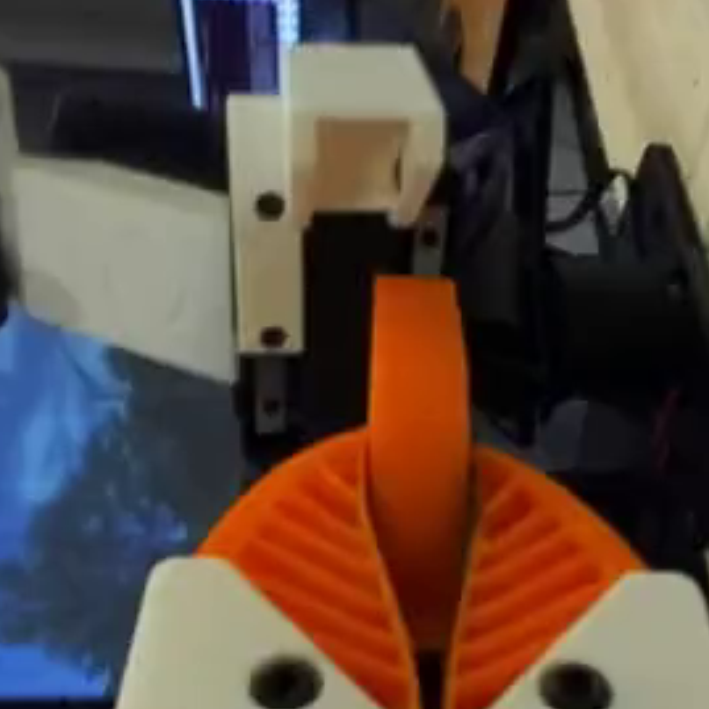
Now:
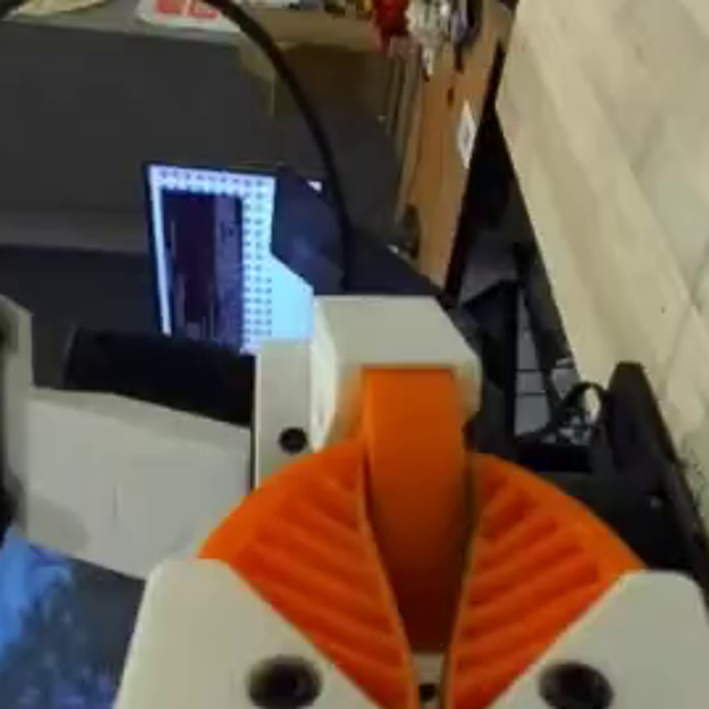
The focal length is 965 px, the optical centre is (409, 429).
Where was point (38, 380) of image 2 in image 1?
[24, 146]
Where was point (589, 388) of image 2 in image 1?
[617, 176]
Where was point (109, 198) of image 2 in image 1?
[144, 19]
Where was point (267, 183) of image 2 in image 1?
out of view
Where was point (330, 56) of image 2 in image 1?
out of view
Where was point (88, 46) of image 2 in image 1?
out of view
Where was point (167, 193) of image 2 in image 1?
out of view
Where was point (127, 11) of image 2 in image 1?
out of view
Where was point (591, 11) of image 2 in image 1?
out of view
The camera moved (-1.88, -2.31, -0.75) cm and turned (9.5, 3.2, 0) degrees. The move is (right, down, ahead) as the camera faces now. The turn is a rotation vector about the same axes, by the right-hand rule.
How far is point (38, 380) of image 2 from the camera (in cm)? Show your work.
Same point in image 1: (24, 146)
Lens distortion: small
With the camera's turn undone = (24, 146) rotated by (-9.5, -3.2, 0) degrees = (-26, 309)
Disparity in y = 309 - 380 = -71 px
Pixels from centre = 309 - 429 = -120 px
Depth = (focal length * move down - pixels from centre * move ahead) / disparity = (965 * (-2.31) - (-120) * (-0.75)) / (-71) = (-2229.15 - 90) / (-71) = -2319.15 / (-71) = 32.7 cm
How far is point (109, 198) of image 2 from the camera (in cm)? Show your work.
Same point in image 1: (144, 19)
Lens distortion: small
With the camera's turn undone = (144, 19) rotated by (-9.5, -3.2, 0) degrees = (101, 192)
Disparity in x = 101 - 109 = -8 px, too small to triangulate
Depth ≈ 297.9 cm
